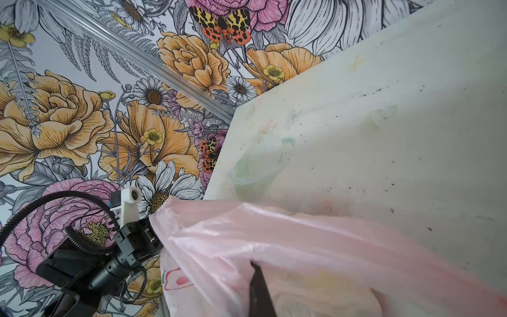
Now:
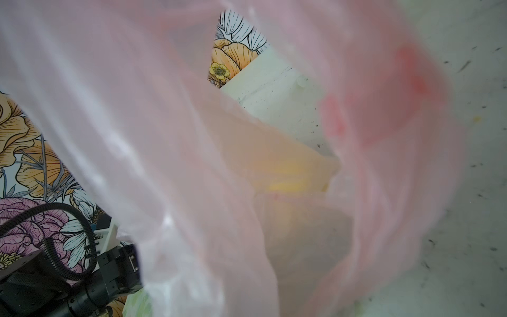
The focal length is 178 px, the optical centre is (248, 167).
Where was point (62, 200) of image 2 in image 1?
[129, 184]
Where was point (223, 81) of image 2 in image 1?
[276, 82]
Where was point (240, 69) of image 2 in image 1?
[297, 73]
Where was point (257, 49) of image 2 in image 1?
[321, 55]
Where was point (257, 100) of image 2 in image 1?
[316, 121]
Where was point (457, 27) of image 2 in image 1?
out of view
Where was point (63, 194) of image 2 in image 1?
[130, 178]
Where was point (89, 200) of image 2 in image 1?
[149, 185]
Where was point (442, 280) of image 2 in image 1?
out of view
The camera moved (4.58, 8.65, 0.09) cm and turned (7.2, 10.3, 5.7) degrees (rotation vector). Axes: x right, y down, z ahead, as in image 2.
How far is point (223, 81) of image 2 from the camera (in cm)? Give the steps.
Match in image 1: (276, 82)
Lens distortion: small, but non-square pixels can throw off triangulation
Depth ≈ 58.1 cm
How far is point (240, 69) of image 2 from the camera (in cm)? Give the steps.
Match in image 1: (297, 73)
Lens distortion: small, but non-square pixels can throw off triangulation
Depth ≈ 52.9 cm
